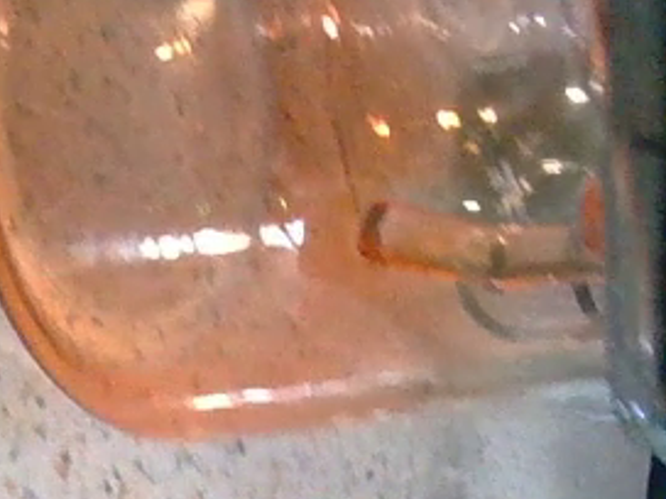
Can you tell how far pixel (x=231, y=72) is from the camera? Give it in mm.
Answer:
184 millimeters
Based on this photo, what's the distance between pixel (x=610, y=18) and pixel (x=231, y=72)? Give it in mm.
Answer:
109 millimeters
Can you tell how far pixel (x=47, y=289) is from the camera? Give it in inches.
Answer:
5.6 inches
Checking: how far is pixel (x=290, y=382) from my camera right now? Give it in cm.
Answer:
20.8 centimeters
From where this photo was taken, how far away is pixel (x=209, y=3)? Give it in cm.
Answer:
17.8 centimeters
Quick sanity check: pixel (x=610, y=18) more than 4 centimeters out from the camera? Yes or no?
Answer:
Yes
